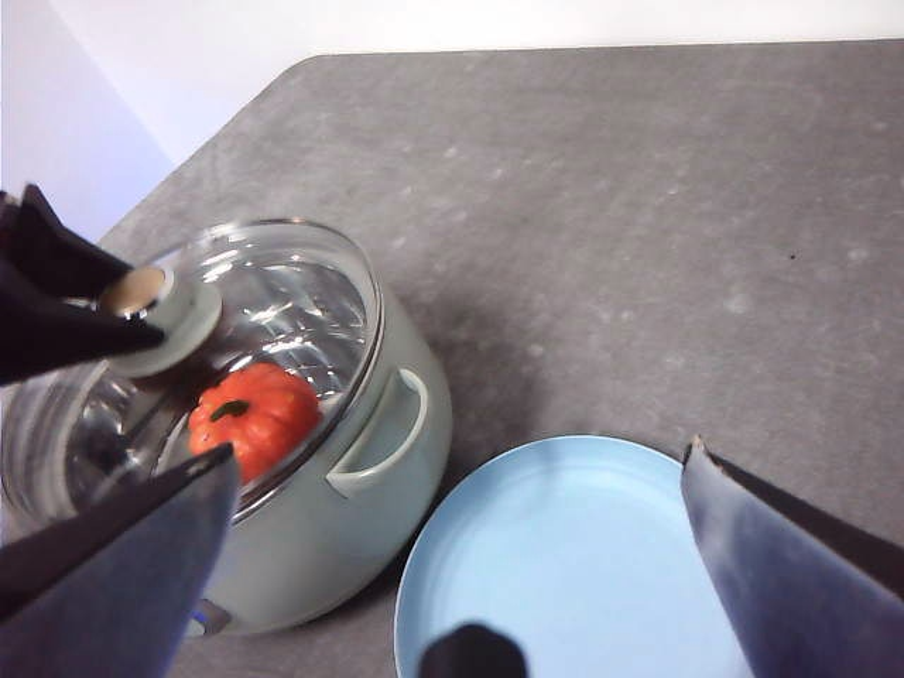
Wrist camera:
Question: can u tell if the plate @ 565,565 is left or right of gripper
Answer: Right

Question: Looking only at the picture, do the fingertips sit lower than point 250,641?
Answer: No

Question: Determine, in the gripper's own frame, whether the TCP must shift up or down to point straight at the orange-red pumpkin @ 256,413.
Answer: Down

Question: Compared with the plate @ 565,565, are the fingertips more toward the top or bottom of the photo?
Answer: Top

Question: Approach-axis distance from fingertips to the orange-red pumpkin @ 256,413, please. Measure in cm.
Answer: Approx. 22.7 centimetres

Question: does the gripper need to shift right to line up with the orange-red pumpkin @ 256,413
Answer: No

